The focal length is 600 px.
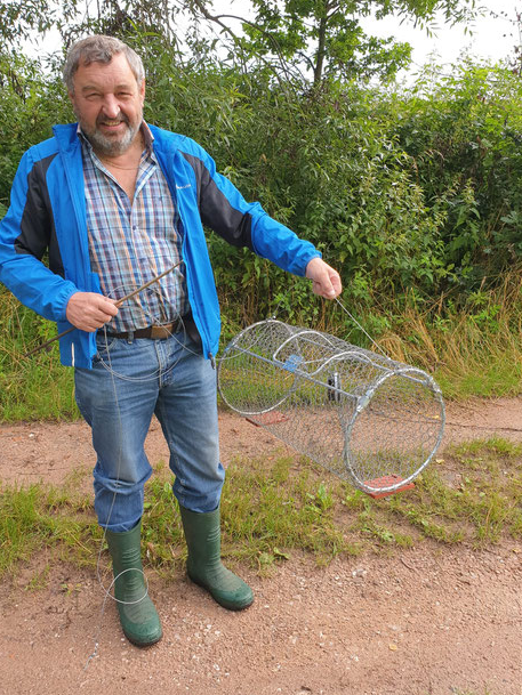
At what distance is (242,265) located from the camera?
550 cm

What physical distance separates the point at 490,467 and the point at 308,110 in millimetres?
3626

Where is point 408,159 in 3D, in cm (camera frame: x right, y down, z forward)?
(156, -199, 626)

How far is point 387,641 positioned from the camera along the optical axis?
250 centimetres

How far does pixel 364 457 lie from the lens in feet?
11.4

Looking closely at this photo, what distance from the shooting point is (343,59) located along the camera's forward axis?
743 centimetres

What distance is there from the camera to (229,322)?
553cm

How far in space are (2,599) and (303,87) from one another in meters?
5.06

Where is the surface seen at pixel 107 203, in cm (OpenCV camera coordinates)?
(-54, -51, 211)

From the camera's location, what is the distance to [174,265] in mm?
2227

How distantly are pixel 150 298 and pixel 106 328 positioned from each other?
0.62 ft

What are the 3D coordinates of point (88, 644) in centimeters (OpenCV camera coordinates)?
(-70, 121, 248)

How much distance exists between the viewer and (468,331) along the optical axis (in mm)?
5684

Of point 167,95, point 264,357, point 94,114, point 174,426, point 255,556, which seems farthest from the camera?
point 167,95

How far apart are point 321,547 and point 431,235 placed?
3.89 meters

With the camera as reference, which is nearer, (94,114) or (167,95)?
(94,114)

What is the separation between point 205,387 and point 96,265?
64 centimetres

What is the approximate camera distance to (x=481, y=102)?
6.82m

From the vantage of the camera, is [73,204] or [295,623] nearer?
[73,204]

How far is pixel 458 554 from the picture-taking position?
3.06 metres

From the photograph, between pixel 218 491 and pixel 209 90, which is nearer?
pixel 218 491

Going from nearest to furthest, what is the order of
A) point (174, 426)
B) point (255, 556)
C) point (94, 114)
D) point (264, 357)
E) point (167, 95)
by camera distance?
point (94, 114), point (174, 426), point (255, 556), point (264, 357), point (167, 95)

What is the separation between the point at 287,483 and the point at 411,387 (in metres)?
1.02
